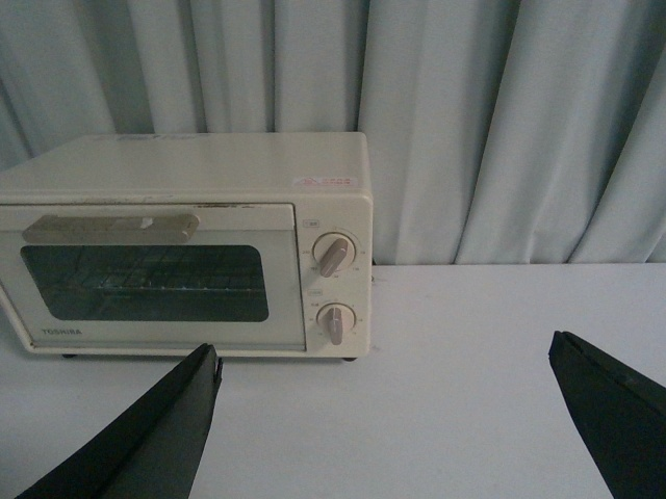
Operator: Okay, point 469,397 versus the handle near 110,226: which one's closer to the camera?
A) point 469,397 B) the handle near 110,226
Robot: B) the handle near 110,226
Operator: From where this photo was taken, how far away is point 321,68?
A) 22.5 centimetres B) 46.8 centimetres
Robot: B) 46.8 centimetres
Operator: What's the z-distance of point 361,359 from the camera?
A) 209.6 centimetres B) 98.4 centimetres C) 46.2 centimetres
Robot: C) 46.2 centimetres
